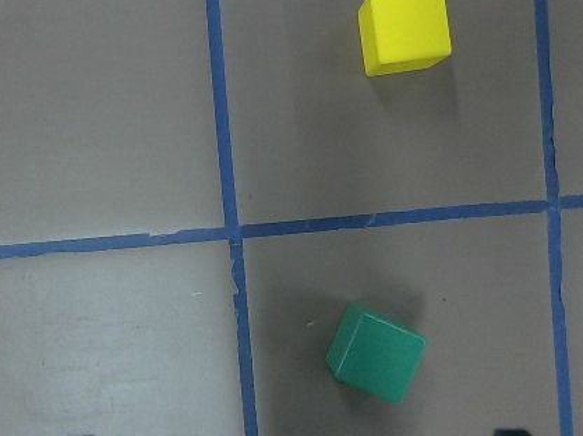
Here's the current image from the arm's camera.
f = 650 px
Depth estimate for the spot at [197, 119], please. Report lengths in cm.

47.6 cm

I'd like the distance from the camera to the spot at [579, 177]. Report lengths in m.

0.505 m

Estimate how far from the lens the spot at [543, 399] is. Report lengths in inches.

20.0 in

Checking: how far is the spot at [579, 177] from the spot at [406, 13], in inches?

7.4 in

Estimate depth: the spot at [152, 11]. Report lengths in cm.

47.0 cm

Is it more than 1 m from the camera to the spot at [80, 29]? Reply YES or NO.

NO

